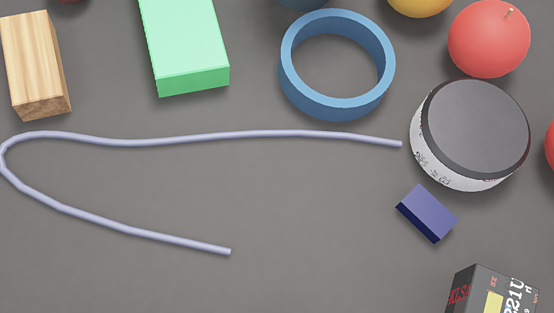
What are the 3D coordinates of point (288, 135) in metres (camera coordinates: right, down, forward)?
(0.009, -0.016, 0.431)

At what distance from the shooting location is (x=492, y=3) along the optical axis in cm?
43.6

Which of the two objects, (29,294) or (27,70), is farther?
(27,70)

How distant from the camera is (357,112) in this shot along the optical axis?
1.426 feet

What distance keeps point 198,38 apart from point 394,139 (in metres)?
0.170

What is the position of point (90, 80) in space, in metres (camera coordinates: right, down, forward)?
(-0.145, -0.059, 0.436)

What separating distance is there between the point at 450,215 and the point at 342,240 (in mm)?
81

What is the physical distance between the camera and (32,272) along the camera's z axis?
377 mm

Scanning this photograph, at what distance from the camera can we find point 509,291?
366 mm

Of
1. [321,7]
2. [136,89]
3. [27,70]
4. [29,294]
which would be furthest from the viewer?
[321,7]

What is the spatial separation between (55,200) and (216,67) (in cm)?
14.9

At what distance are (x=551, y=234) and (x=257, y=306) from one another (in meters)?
0.230

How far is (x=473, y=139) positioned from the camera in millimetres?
410

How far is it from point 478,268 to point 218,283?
17.5cm

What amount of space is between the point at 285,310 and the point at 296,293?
1.4cm

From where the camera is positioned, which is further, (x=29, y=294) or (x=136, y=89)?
(x=136, y=89)

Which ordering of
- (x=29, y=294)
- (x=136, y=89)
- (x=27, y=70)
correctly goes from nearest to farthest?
1. (x=29, y=294)
2. (x=27, y=70)
3. (x=136, y=89)

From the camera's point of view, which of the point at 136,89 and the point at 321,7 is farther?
the point at 321,7

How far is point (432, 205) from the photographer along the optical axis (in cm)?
41.0

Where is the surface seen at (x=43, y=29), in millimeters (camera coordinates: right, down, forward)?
(-175, -95, 418)

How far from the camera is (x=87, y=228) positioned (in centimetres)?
39.2

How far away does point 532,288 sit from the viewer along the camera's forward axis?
0.369 m

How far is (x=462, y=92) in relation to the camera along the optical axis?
0.425 metres
